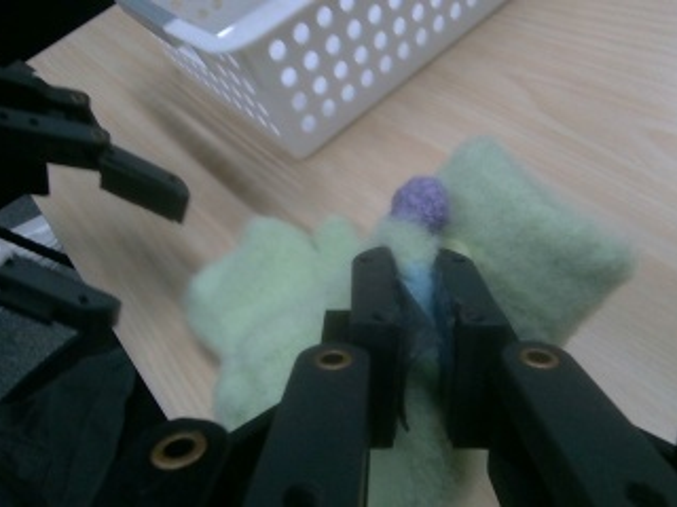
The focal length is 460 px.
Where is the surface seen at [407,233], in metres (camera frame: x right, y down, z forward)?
(0.016, -0.005, 0.104)

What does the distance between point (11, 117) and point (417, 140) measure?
0.190 m

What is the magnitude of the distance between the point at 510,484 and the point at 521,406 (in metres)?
0.013

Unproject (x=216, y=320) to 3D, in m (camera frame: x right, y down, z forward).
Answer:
(-0.053, 0.029, 0.207)

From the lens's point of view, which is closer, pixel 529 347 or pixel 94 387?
pixel 529 347

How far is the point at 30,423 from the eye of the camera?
340 millimetres

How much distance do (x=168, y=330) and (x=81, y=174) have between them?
175 mm

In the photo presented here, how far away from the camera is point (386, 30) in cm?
25.4

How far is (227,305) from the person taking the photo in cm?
20.7

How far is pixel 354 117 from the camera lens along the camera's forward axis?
0.914ft

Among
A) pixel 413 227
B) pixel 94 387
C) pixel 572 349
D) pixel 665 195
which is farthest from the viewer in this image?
pixel 94 387

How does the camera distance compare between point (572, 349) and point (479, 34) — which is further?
point (479, 34)

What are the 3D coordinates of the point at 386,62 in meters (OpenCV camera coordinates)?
(0.028, -0.113, 0.268)

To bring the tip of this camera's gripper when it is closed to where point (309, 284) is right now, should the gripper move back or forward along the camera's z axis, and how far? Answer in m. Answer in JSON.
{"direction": "forward", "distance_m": 0.092}

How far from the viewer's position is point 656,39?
0.249m

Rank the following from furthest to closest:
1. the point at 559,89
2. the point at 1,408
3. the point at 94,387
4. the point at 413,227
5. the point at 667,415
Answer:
the point at 1,408
the point at 94,387
the point at 559,89
the point at 667,415
the point at 413,227

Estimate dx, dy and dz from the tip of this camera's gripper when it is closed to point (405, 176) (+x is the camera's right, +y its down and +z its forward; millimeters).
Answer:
(21, -48, 136)

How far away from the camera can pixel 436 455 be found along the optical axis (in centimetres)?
8.6

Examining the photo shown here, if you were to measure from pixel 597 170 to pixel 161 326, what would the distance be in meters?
0.230

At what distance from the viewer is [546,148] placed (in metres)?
0.229

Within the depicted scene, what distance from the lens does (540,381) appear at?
61 millimetres

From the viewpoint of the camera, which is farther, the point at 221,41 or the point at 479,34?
the point at 479,34

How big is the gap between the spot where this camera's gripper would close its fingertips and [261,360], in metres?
0.085

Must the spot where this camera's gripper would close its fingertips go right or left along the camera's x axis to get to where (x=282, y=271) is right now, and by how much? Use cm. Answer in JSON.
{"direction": "left", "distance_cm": 4.0}

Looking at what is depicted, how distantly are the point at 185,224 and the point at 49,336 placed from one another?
112.8 cm

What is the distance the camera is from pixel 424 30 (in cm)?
27.1

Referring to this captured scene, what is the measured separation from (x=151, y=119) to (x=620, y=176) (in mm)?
319
